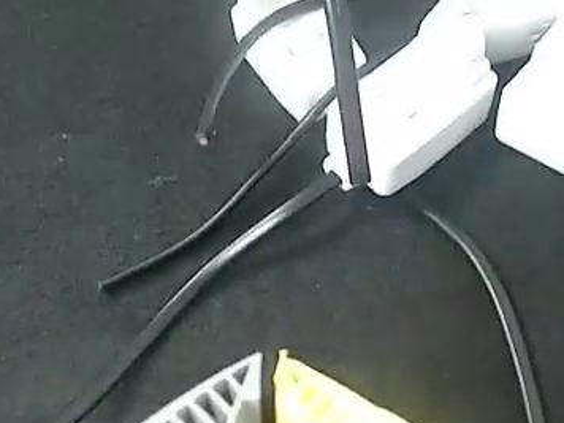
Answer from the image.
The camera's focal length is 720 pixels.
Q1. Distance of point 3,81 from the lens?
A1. 28.2 cm.

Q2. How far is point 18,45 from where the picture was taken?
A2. 29.4 cm.

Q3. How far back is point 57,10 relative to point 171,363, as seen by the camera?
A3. 10.2 cm.

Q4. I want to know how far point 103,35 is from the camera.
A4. 28.8 cm.

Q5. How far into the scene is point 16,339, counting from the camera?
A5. 21.4 cm.

